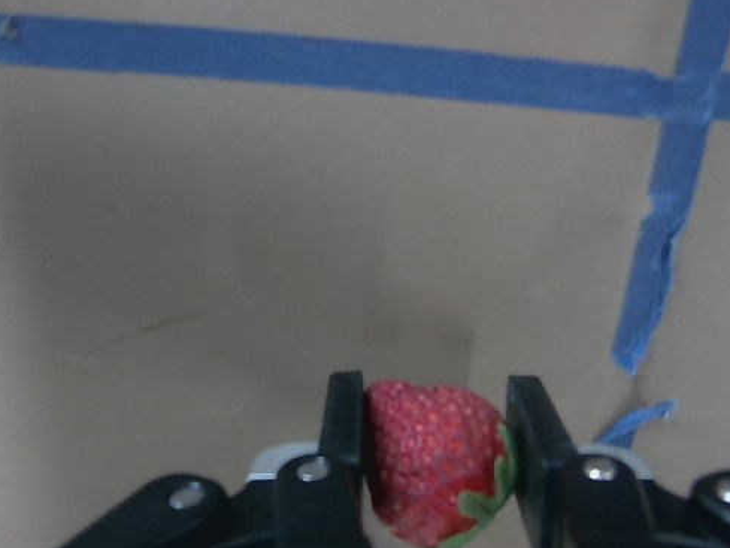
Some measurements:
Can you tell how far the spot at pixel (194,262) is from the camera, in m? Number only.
0.156
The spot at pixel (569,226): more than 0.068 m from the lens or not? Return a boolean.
True
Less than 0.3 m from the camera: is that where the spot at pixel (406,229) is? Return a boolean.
True
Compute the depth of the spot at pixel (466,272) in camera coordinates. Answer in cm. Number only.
15.4
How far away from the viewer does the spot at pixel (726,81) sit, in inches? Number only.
5.4
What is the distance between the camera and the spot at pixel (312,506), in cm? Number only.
10.2
